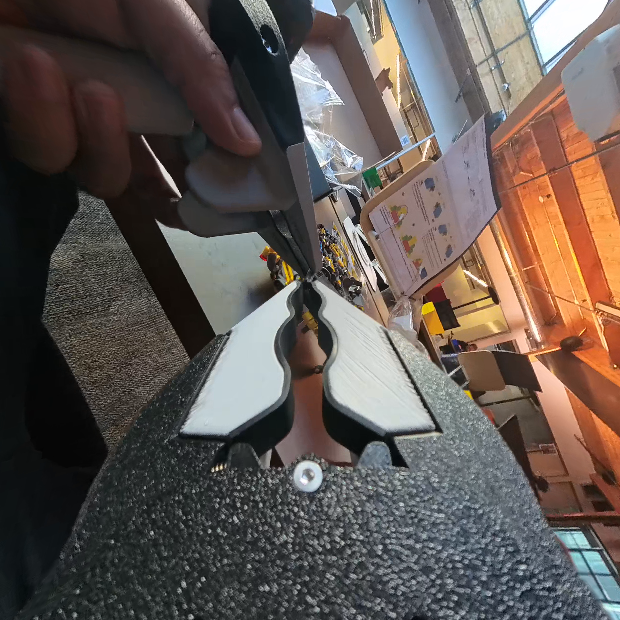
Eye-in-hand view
Is the point at <612, 191> at less than 660 centimeters from the camera?
(a) Yes
(b) No

(a)

Estimate the camera's range to the point at <190, 282>.
(a) 9.7 centimeters
(b) 17.2 centimeters
(c) 5.4 centimeters
(d) 30.7 centimeters

(b)

I need the actual distance from the point at <231, 290> to the point at <72, 409>, not the on-screen one.
(a) 24.0 centimeters
(b) 38.4 centimeters

(a)

The point at <231, 290> closer than the point at <256, 226>?
(a) Yes
(b) No

(b)

